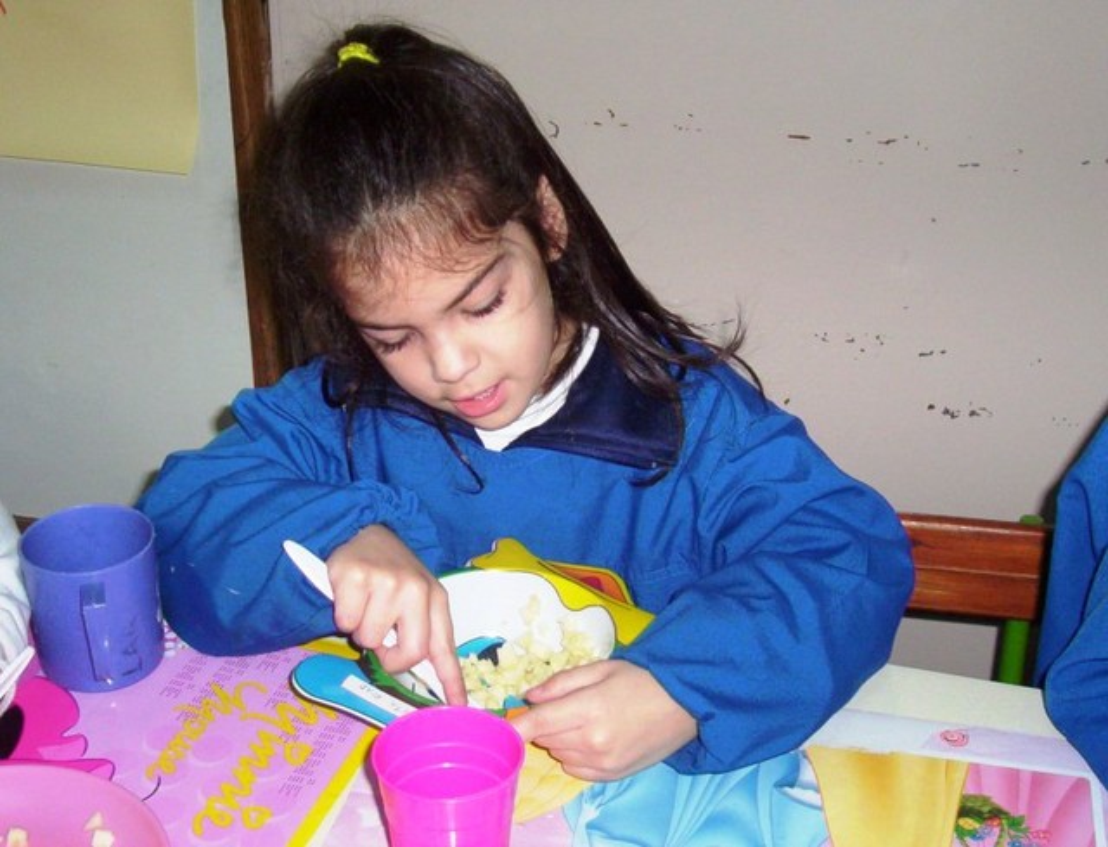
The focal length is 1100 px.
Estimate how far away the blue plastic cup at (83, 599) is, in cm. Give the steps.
Edges: (91, 504), (91, 693)
Actual size ~ 13.8 cm
Apparent size = 693 - 504 = 189 px
Distance = focal length * actual size / apparent size = 1100 * 13.8 / 189 = 80.3 cm
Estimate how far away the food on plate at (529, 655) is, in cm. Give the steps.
Edges: (468, 700), (588, 631)
Actual size ~ 10.3 cm
Apparent size = sqrt((588 - 468)**2 + (700 - 631)**2) = 138 px
Distance = focal length * actual size / apparent size = 1100 * 10.3 / 138 = 82.1 cm
